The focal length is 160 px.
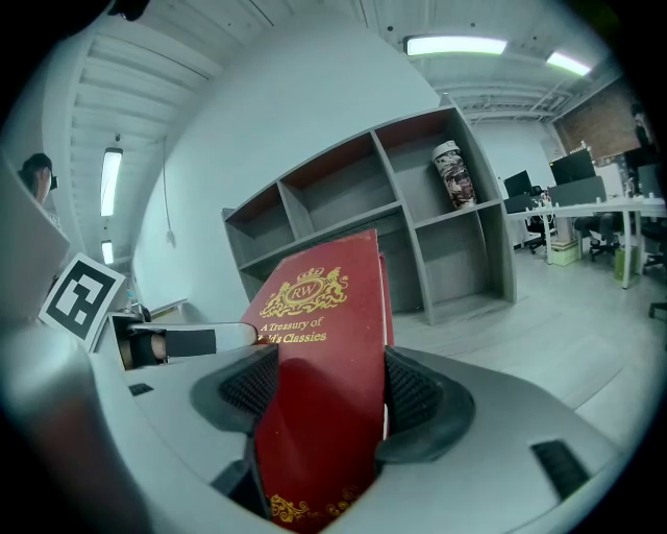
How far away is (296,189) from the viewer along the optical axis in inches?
20.11

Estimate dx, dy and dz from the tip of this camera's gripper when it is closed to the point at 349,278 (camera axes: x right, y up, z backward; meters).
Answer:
(0.020, 0.045, -0.017)

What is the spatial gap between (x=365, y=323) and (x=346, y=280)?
0.04 metres

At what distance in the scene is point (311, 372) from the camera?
0.09 m

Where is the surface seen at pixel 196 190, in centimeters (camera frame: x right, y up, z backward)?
(-89.0, 51.0, -77.5)

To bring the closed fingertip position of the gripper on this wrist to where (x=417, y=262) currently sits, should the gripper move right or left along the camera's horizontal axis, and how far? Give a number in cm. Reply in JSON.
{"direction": "right", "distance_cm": 22.2}

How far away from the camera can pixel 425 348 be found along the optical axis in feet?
0.99

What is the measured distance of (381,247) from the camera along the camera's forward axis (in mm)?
500

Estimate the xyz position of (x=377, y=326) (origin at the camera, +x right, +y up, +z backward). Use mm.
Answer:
(29, -37, -95)

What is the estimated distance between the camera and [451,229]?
414 millimetres

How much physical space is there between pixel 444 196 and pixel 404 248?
207 mm

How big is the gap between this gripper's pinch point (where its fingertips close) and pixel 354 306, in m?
0.04

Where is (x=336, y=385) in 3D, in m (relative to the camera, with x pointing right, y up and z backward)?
(0.002, -0.067, -0.078)

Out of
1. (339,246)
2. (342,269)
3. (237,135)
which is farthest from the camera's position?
(237,135)

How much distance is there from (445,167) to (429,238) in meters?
0.21

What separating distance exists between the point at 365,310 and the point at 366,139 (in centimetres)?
45.4

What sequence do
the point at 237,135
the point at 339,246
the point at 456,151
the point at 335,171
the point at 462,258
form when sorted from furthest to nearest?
the point at 237,135 > the point at 335,171 > the point at 462,258 > the point at 456,151 > the point at 339,246

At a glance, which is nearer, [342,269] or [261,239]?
[342,269]

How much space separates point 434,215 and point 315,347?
0.51 m

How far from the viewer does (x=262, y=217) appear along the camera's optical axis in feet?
2.05

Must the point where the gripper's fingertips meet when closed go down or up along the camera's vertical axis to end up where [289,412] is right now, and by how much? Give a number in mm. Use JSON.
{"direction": "down", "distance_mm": 35}

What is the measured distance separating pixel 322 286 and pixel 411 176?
0.49 meters

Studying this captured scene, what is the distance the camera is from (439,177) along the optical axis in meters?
0.39

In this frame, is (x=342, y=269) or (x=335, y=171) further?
(x=335, y=171)

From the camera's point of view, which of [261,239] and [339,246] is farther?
[261,239]

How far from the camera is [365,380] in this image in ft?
0.24

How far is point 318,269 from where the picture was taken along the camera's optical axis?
142mm
